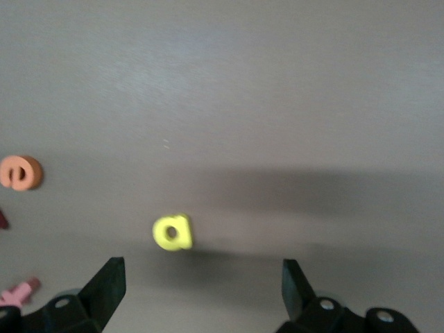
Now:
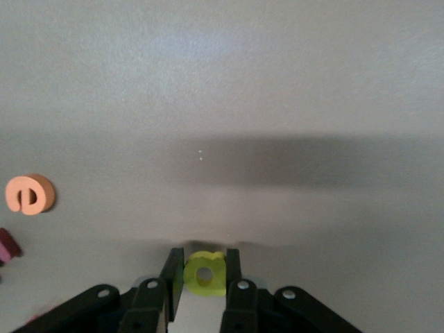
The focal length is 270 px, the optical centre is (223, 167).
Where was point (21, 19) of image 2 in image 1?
[26, 27]
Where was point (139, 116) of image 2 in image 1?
[118, 109]
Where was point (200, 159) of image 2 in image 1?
[167, 148]
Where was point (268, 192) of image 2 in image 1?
[224, 179]
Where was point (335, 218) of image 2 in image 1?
[282, 204]
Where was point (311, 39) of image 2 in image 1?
[261, 52]
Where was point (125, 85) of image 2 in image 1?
[107, 84]
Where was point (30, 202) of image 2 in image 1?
[19, 179]
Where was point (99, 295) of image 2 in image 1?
on the gripper
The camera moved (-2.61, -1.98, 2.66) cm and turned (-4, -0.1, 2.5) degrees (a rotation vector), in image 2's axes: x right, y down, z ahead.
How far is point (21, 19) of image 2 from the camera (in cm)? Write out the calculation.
Match in image 1: (26, 27)
Lens distortion: small
Corrected for the turn = (26, 27) rotated by (4, 0.1, -2.5) degrees = (13, 12)
Disparity in x = 13 - 21 = -8 px, too small to triangulate
Depth by eye ~ 14.9 cm
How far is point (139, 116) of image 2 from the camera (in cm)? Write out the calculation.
Match in image 1: (118, 109)
Lens distortion: small
Corrected for the turn = (118, 109) rotated by (4, 0.1, -2.5) degrees = (114, 94)
Disparity in x = 114 - 139 = -25 px
Pixels from centre = 114 - 223 = -109 px
Depth = (focal length * move right - pixels from centre * move ahead) / disparity = (270 * (-2.61) - (-109) * 2.66) / (-25) = (-704.7 - (-289.94)) / (-25) = -414.76 / (-25) = 16.6 cm
